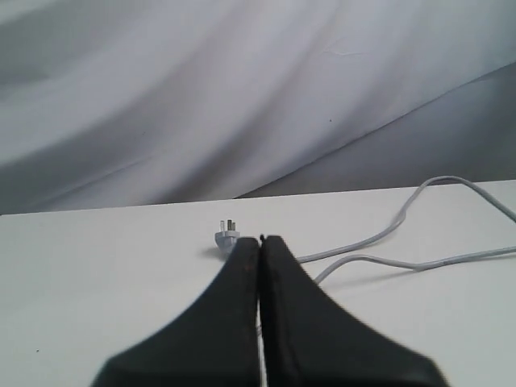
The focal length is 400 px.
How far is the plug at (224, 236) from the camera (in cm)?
55.2
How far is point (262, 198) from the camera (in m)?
0.709
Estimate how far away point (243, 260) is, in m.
0.098
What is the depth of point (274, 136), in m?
0.917
